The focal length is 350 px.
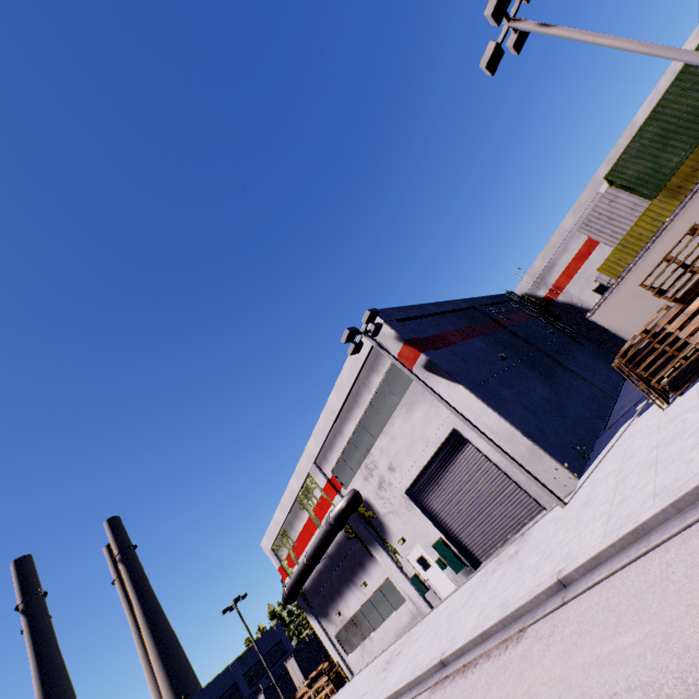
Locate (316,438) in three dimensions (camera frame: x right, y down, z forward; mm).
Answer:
(-2080, 5559, 21828)

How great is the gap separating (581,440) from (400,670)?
11657 millimetres

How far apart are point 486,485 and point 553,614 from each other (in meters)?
8.50

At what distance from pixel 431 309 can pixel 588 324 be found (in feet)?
59.5

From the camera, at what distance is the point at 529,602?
7.86m

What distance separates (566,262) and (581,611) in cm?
3081

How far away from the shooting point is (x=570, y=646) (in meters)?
5.72

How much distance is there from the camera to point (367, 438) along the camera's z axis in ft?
63.7

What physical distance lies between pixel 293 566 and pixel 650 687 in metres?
27.1

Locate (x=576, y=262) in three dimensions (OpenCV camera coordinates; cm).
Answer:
(1941, -744, 2994)

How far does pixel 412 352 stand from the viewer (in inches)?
637

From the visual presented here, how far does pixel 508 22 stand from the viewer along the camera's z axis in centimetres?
1013

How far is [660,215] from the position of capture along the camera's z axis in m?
18.2

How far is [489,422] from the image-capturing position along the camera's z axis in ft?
46.7

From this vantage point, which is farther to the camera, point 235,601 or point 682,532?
point 235,601

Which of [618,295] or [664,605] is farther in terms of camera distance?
[618,295]

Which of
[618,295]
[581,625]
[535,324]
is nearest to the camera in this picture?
[581,625]

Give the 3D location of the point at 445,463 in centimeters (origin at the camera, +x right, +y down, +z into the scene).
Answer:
(452, 540, 1655)

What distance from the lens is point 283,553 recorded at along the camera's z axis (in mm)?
27219

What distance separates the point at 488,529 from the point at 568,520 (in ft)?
21.5

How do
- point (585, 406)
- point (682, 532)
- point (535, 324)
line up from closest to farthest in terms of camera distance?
point (682, 532) → point (585, 406) → point (535, 324)

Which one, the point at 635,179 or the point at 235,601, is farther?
the point at 235,601

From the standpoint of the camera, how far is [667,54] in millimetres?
8188
